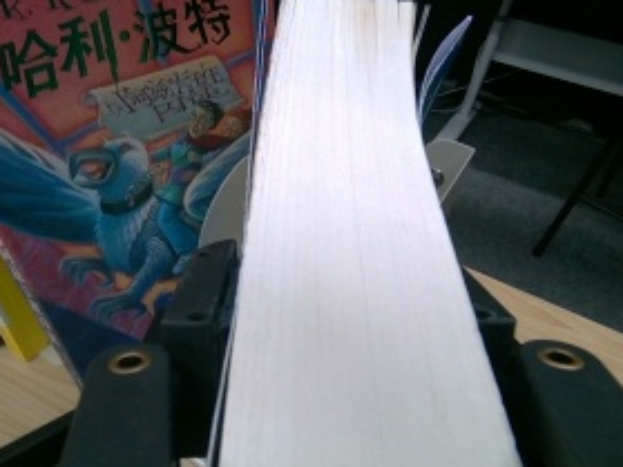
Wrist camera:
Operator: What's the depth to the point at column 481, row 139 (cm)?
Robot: 182.8 cm
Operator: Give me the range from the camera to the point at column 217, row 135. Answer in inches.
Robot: 10.5 in
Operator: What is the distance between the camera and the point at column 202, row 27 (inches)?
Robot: 9.2 in
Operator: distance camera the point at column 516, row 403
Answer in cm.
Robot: 7.1 cm
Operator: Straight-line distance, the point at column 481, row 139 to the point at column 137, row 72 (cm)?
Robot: 177.2 cm
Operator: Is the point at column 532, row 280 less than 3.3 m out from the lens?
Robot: yes
